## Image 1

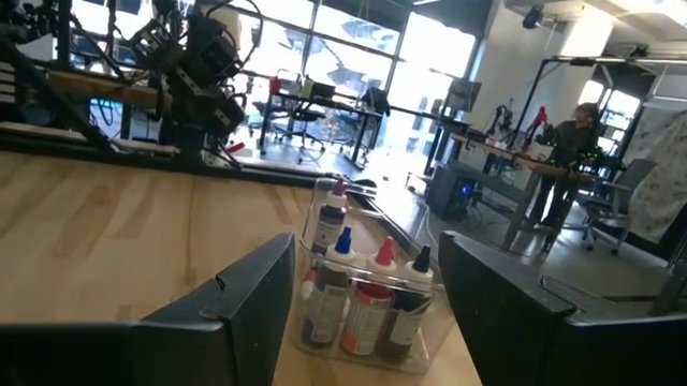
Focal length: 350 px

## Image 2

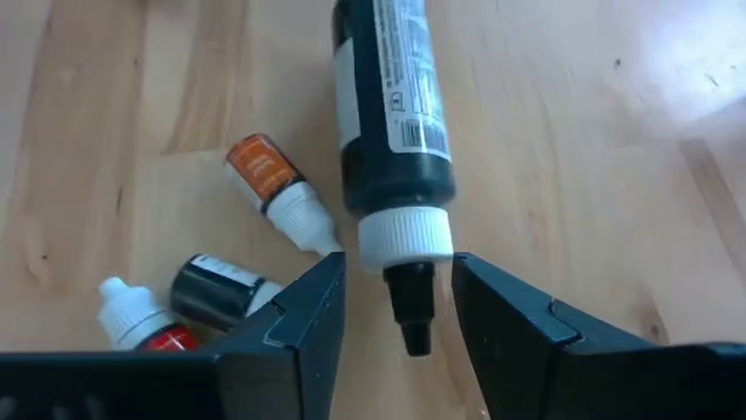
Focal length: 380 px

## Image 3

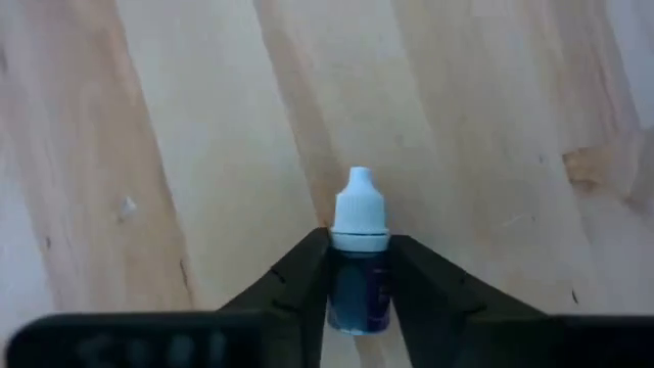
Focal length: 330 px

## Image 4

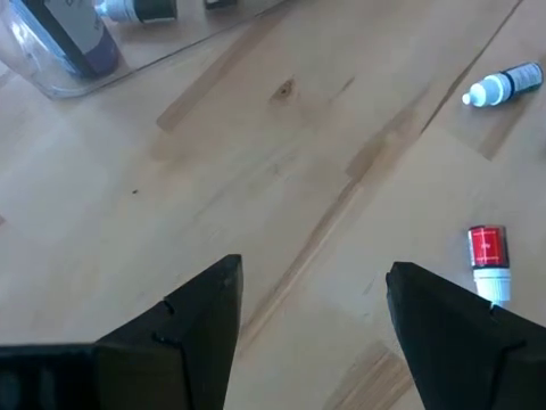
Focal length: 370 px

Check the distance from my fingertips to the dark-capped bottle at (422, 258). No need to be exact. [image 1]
23cm
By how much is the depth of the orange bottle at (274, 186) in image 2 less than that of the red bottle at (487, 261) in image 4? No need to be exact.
9cm
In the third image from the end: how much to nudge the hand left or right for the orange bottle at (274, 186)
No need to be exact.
4cm to the left
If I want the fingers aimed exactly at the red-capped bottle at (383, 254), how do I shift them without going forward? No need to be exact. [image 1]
3cm to the right, 11cm down
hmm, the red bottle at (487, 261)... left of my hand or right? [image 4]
right
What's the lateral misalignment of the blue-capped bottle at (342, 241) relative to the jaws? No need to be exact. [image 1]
1cm to the left
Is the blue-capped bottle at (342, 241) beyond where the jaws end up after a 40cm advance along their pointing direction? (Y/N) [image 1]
N
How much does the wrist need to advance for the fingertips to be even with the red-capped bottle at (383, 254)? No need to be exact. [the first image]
18cm
